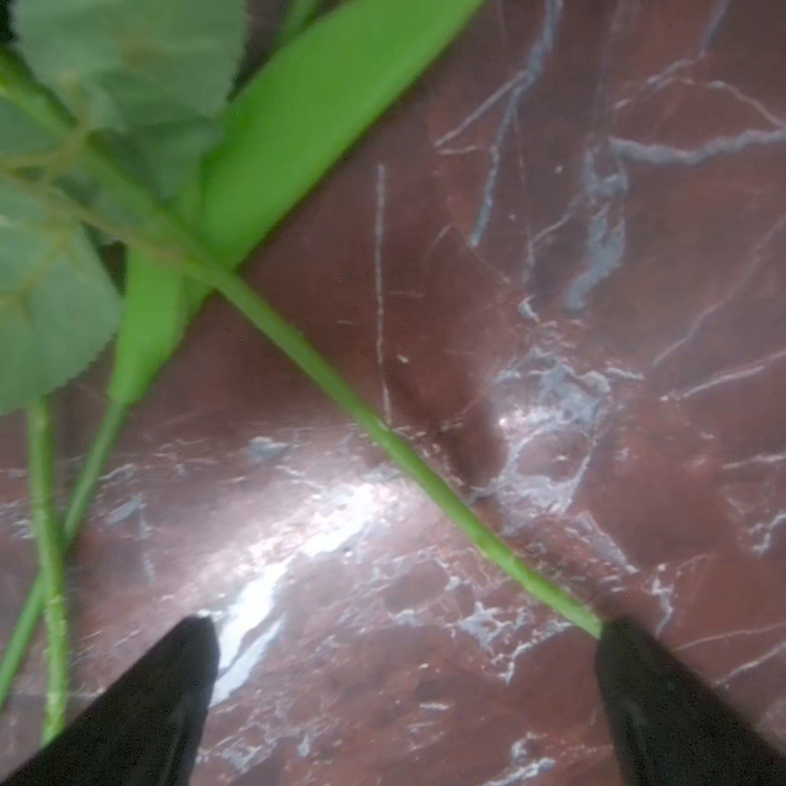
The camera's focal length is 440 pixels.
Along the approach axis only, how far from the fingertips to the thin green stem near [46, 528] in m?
about 0.027 m

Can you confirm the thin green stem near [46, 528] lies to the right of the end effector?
no

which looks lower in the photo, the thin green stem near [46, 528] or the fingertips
the fingertips

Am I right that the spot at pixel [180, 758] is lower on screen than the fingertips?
yes

